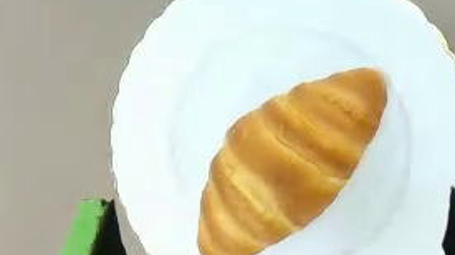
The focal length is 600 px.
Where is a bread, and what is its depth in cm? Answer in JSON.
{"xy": [290, 154], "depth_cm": 30.7}
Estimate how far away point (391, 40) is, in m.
0.33
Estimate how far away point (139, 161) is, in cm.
36.8
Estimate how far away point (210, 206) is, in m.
0.33
